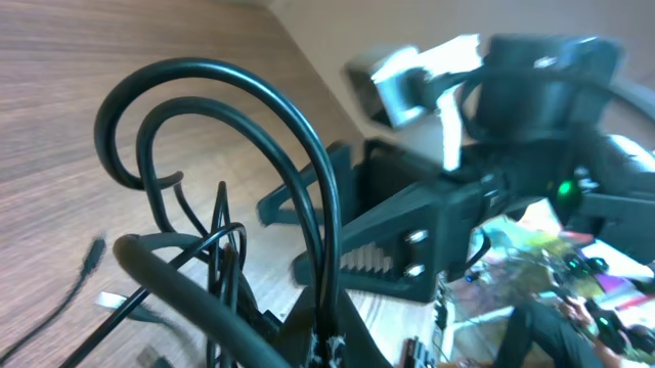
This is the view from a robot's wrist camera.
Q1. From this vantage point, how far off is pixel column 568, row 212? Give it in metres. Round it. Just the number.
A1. 0.22

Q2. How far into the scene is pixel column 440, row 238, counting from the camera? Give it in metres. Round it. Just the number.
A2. 0.17

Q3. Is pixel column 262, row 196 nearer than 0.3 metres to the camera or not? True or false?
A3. false

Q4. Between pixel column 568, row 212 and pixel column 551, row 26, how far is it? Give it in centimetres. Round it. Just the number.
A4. 62

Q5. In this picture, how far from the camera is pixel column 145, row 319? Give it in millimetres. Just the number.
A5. 300

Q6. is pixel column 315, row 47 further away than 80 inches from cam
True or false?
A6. false

